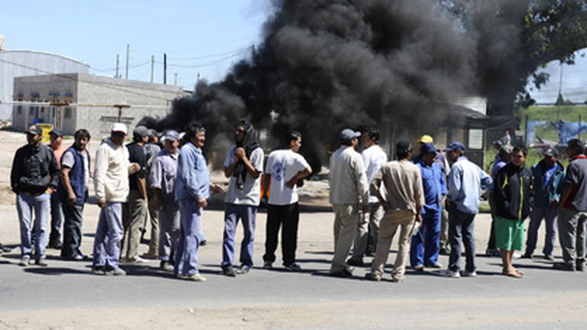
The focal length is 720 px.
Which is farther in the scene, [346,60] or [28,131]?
[346,60]

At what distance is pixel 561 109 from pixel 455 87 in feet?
75.0

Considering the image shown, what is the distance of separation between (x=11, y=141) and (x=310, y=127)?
2007 cm

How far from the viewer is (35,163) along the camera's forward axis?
8.63 metres

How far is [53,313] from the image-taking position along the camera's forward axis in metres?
6.17

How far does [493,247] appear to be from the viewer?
37.0 feet

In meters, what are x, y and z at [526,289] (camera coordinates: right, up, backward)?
(2.71, -1.45, -8.34)

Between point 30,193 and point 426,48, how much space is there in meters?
14.5

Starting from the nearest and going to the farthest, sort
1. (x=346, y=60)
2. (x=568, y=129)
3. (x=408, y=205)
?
(x=408, y=205) → (x=346, y=60) → (x=568, y=129)

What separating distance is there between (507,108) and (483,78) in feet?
18.8

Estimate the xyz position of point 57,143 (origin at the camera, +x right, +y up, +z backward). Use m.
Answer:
(-3.38, 0.32, -10.26)

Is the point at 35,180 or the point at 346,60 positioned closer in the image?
the point at 35,180

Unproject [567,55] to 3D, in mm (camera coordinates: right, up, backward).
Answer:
(11586, 4651, -30234)

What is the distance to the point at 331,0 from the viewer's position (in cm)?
2017

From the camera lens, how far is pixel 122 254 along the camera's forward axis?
9117 millimetres

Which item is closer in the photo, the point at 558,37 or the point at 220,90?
the point at 220,90

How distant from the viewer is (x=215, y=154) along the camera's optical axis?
67.6 ft

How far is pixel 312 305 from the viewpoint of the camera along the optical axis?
694cm

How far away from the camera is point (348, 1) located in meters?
20.5

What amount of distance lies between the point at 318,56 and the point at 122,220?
36.9 feet

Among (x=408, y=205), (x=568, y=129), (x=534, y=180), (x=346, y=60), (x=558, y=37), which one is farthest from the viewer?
(x=568, y=129)

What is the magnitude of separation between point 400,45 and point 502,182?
40.4 feet

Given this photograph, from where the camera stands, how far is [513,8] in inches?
963
